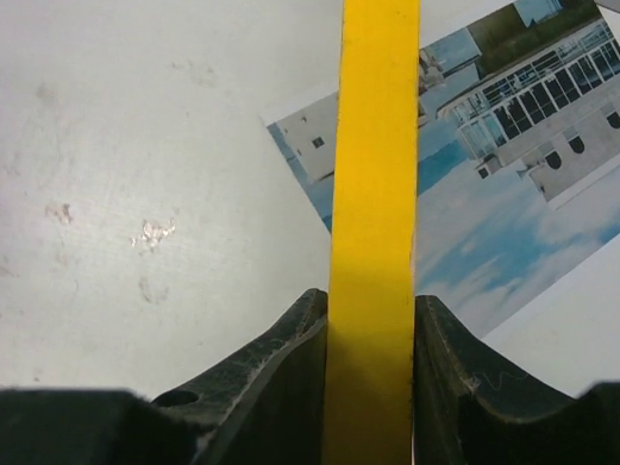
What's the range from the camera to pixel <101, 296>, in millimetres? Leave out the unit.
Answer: 433
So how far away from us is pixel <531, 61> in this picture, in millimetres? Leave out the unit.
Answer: 519
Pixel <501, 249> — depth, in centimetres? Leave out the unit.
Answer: 49.0
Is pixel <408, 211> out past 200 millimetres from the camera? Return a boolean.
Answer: False
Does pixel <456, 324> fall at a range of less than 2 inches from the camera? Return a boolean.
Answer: False
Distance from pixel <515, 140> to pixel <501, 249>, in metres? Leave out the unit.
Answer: 0.114
